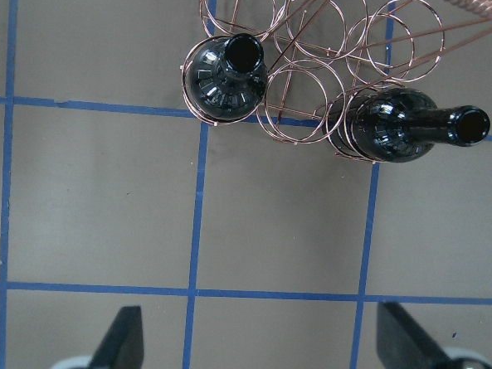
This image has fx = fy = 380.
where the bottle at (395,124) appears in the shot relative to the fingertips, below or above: Above.
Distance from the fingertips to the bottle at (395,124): 24.9cm.
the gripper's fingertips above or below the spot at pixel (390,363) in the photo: Above.
